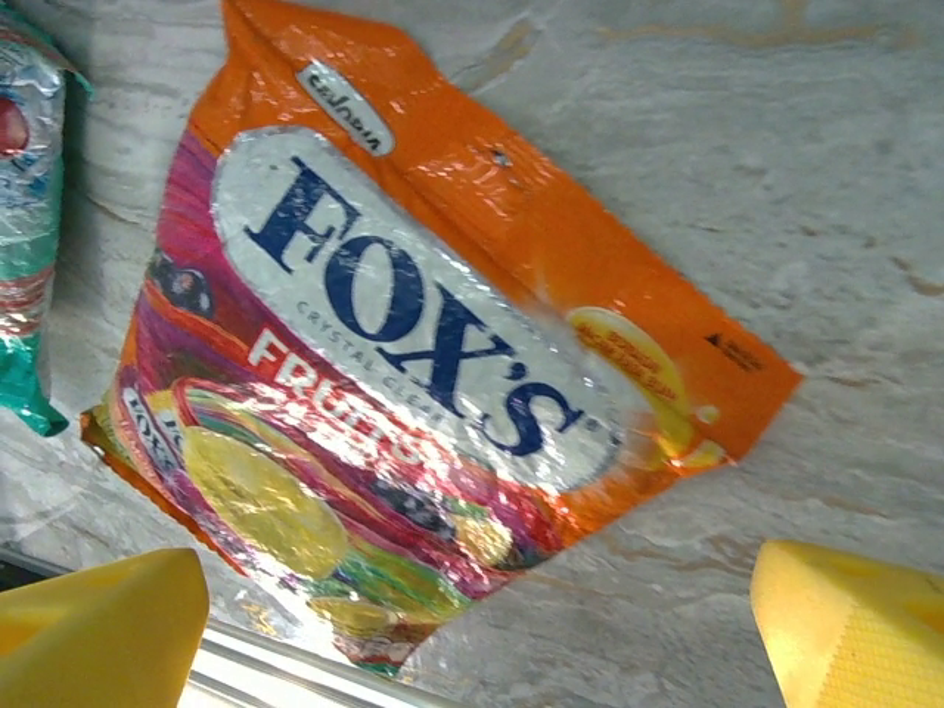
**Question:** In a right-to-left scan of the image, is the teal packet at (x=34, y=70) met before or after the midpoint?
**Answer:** after

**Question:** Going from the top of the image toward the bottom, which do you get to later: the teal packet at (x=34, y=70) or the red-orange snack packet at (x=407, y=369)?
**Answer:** the red-orange snack packet

